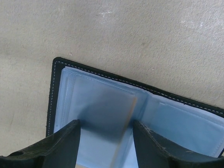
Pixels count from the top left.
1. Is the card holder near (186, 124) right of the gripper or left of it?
Right.
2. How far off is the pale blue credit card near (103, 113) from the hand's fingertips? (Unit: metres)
0.013 metres.
